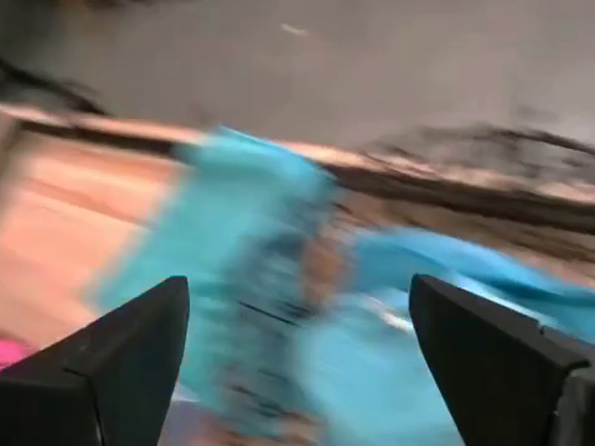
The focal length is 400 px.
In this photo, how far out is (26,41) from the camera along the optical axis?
98.88 inches

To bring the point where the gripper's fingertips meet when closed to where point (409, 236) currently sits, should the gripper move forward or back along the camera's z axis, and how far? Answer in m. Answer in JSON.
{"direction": "forward", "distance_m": 0.209}

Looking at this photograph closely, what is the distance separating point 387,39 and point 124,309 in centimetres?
177.0

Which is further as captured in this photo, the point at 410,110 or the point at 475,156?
the point at 410,110

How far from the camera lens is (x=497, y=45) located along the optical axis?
1.480 m

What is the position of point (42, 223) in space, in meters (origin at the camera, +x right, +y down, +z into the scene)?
(-0.358, 0.001, 0.537)

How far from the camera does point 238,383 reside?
1.234ft

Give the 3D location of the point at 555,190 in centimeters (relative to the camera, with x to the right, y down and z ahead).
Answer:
(18.1, -2.3, 29.9)

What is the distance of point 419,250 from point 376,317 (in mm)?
63

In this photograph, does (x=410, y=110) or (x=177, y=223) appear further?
(x=410, y=110)

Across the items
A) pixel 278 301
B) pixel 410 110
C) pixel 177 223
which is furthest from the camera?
pixel 410 110

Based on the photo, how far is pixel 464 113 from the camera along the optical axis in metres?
1.408

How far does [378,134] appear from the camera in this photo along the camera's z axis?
1.479 metres

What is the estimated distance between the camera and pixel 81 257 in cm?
49.2

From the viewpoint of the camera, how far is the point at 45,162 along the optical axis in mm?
586

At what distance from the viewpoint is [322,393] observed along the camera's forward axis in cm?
24.6

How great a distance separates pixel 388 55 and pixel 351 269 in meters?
1.487

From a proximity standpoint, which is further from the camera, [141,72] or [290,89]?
[141,72]

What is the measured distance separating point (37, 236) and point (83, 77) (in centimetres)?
203.0

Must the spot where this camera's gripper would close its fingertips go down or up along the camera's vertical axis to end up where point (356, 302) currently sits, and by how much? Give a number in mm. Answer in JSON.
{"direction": "down", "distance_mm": 40}

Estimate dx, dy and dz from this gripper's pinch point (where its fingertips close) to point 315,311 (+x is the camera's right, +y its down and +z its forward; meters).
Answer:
(0.015, 0.065, 0.276)

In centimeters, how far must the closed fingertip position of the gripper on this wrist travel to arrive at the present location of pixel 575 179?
26.8

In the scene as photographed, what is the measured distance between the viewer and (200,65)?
1924 millimetres

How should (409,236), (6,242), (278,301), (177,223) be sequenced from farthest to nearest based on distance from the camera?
(6,242), (177,223), (278,301), (409,236)

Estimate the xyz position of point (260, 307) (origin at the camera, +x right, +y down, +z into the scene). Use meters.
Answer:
(-0.036, 0.081, 0.385)

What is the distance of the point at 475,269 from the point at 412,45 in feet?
4.955

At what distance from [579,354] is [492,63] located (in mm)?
1625
